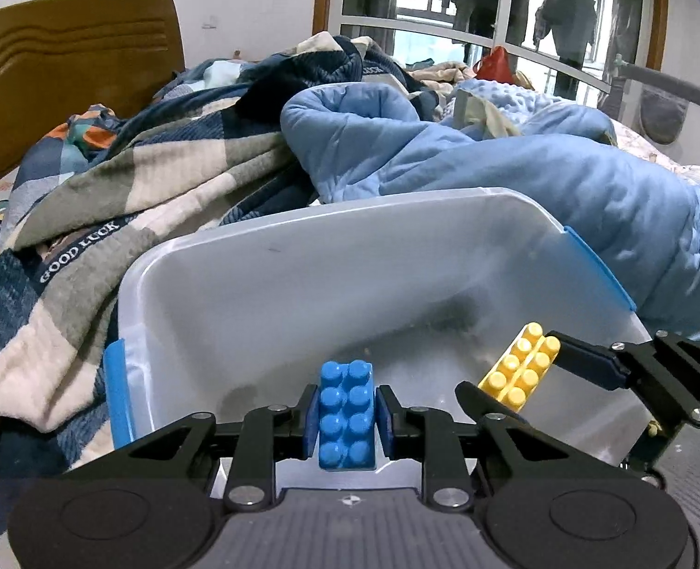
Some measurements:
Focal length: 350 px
Point to a blue brick.

(347, 416)

Locate the bunched light-blue quilt and estimate the distance from the camera (centimeters).

(510, 170), 26.3 centimetres

How far off is the yellow brick @ (519, 365) from pixel (135, 227)?

39.3 centimetres.

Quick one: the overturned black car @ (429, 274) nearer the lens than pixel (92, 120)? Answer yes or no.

Not found.

Tell me how far it is between pixel (117, 510) and pixel (138, 263).

12.0 centimetres.

Say which is more distant from the camera: the checked blanket @ (116, 184) or pixel (425, 170).

The checked blanket @ (116, 184).

